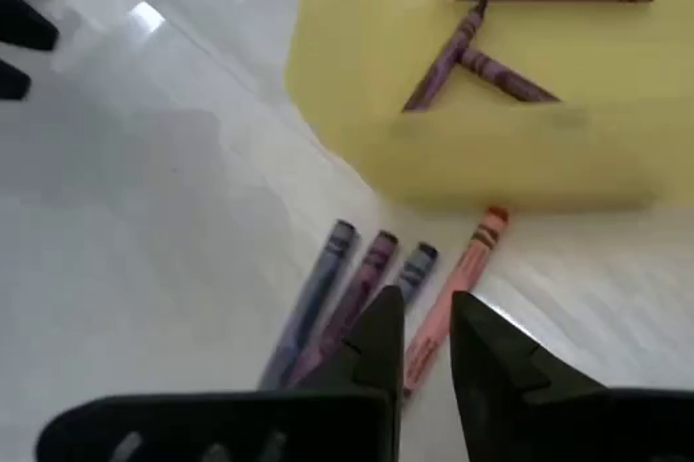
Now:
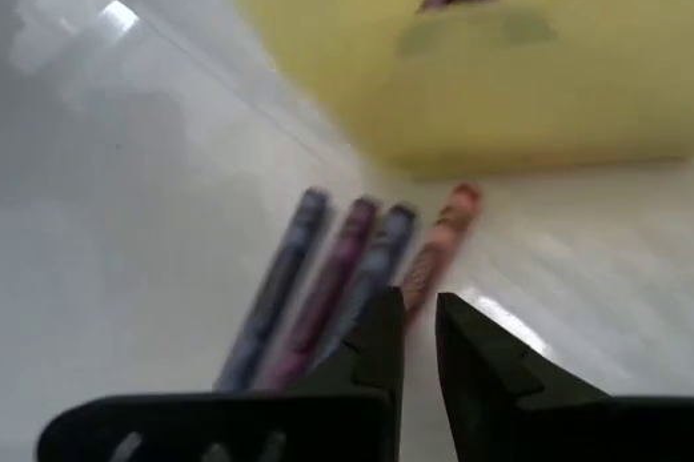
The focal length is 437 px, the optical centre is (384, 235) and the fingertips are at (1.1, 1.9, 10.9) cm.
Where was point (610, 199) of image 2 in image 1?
[588, 236]
